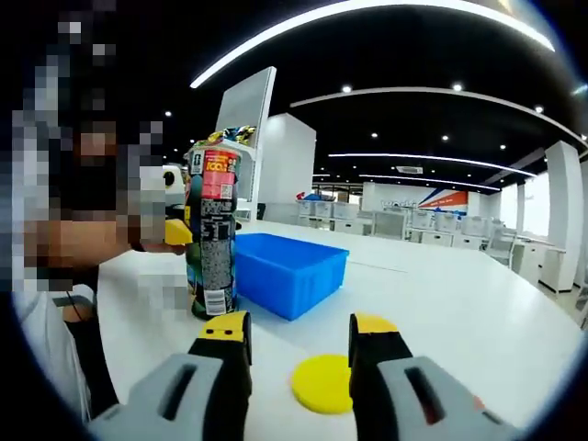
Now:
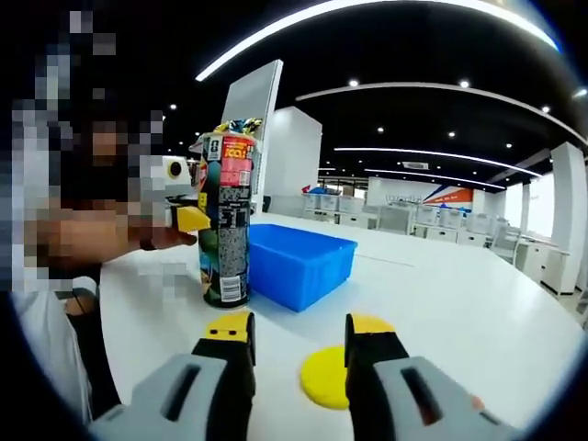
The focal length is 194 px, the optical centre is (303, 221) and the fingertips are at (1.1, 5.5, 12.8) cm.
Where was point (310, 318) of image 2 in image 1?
[303, 327]
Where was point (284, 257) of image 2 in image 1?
[275, 267]
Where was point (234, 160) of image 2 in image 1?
[216, 173]
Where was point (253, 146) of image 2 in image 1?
[235, 159]
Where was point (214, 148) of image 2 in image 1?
[197, 162]
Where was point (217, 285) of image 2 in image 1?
[201, 298]
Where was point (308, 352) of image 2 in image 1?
[300, 360]
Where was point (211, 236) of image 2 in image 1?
[195, 248]
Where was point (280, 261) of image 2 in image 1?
[271, 270]
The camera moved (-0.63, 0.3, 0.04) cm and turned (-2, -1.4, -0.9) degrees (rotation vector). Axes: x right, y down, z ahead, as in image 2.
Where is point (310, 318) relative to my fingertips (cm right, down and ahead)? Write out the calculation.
In image 1: (303, 327)
Lens distortion: too large to triangulate
Depth by eye ≈ 21.9 cm
Right of the camera ≈ 0.9 cm
Down from the camera ≈ 12.0 cm
From the fingertips = (right, down, depth) − fingertips = (0.9, 12.0, 21.9) − (1.1, 5.5, 12.8) = (-0.2, 6.5, 9.1) cm
Is that point where the fingertips would close? no
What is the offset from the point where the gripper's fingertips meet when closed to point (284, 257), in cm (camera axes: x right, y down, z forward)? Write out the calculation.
In image 1: (275, 267)
Lens distortion: small
Corrected for the turn = (275, 267) rotated by (2, 1.4, 0.9) degrees = (279, 259)
Disparity in x = 279 − 284 = -5 px, too small to triangulate
Depth by eye ≈ 24.1 cm
Right of the camera ≈ -2.5 cm
Down from the camera ≈ 4.6 cm
From the fingertips = (right, down, depth) − fingertips = (-2.5, 4.6, 24.1) − (1.1, 5.5, 12.8) = (-3.6, -0.9, 11.3) cm
Is that point where the fingertips would close? no
